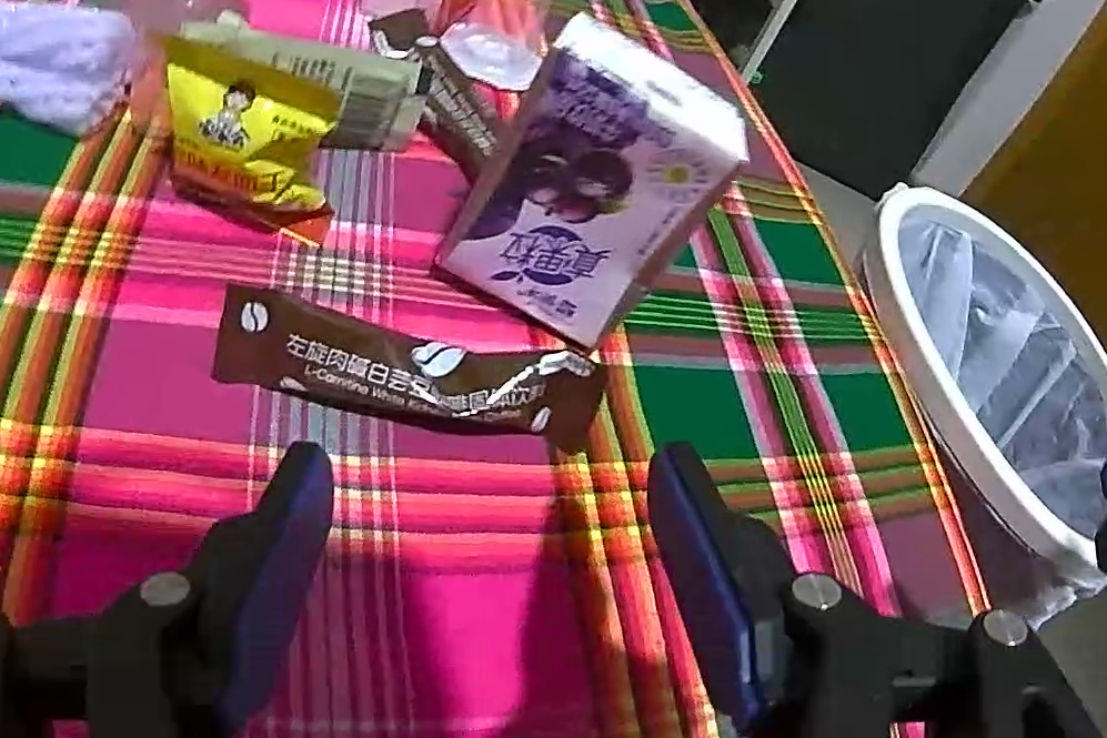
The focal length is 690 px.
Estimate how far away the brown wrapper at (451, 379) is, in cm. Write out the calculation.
Real span ≈ 9.1 cm
Edges: (218, 331), (598, 410)
Span in pixels = √((598 − 218)² + (410 − 331)²) = 388 px
Depth = focal length × real span / span in pixels = 690 × 9.1 / 388 = 16.2 cm
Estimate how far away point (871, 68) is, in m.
1.245
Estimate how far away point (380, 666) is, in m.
0.117
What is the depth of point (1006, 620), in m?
0.060
